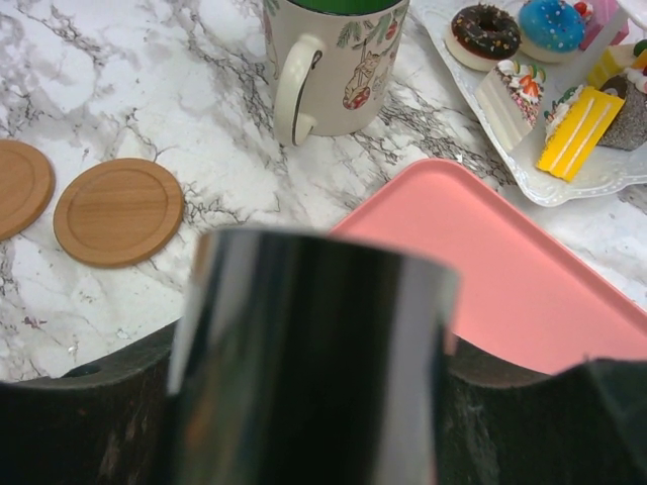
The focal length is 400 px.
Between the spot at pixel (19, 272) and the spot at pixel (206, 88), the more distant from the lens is the spot at pixel (206, 88).
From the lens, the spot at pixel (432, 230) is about thirty centimetres away.
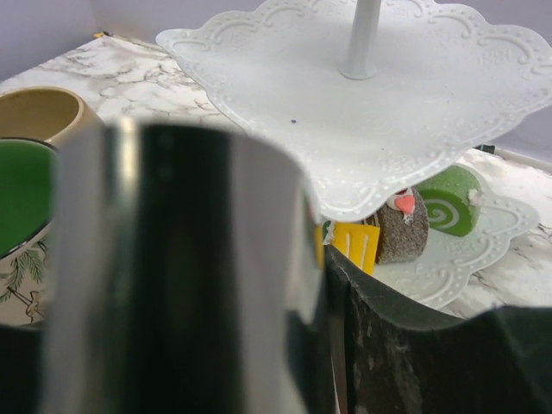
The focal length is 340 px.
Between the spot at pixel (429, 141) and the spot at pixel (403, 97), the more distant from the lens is the spot at pixel (403, 97).
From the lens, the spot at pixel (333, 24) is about twenty-five centimetres away.
